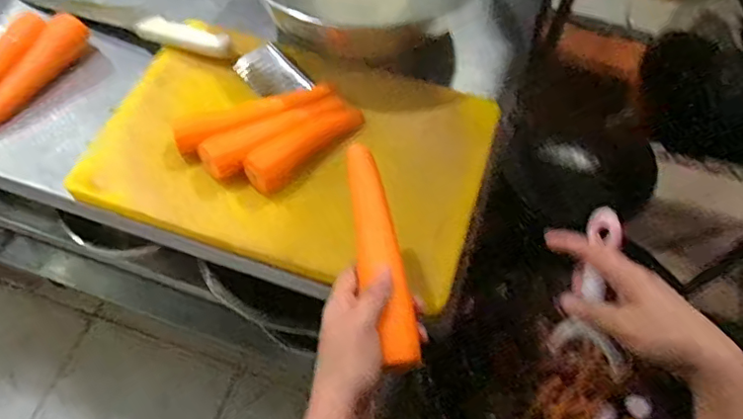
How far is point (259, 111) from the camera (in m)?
0.648
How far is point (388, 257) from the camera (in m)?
0.440
